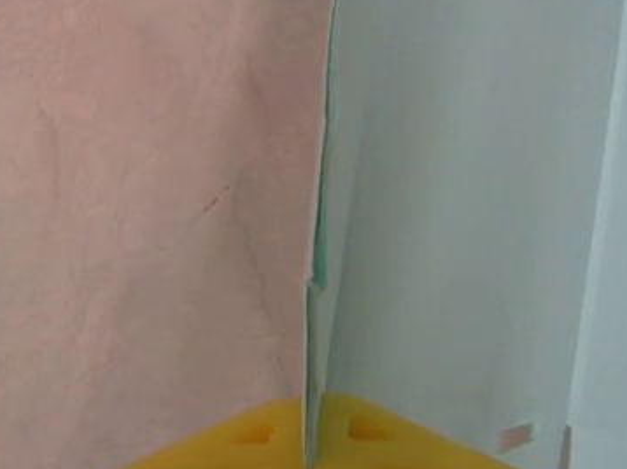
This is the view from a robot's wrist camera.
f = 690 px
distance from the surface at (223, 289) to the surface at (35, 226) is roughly 5.2 in
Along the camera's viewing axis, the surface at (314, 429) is 3.1 in out.
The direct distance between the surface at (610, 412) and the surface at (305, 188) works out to 5.8 in.
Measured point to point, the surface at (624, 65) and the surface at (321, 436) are 5.1 in apart.
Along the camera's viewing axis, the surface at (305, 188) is 11.2 in out.
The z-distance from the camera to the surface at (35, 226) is 14.4 in.
